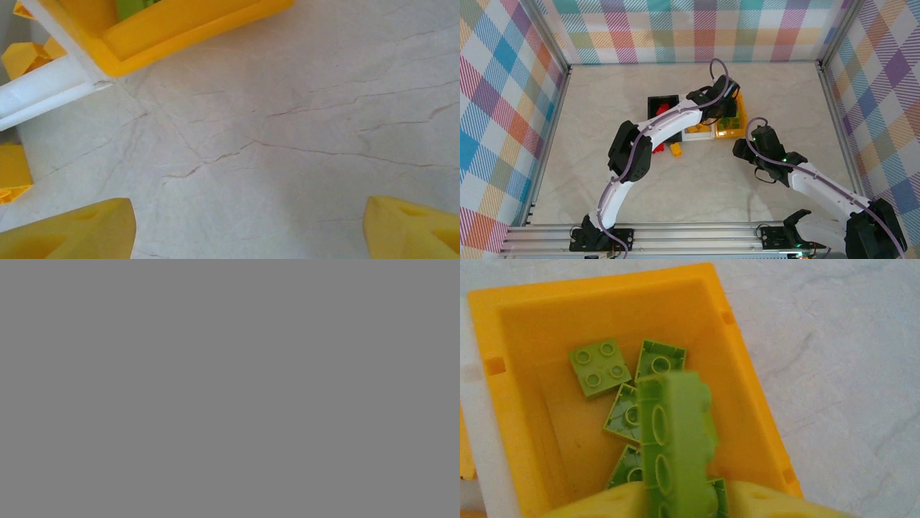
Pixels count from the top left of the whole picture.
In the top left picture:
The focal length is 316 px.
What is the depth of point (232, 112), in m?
0.191
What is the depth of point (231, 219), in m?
0.183
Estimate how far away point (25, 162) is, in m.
0.261
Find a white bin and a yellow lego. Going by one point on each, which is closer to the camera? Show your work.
White bin: pixel (38, 98), depth ≈ 20.8 cm
Yellow lego: pixel (8, 174), depth ≈ 24.4 cm
Comparison: 20.8 < 24.4
Closer: white bin
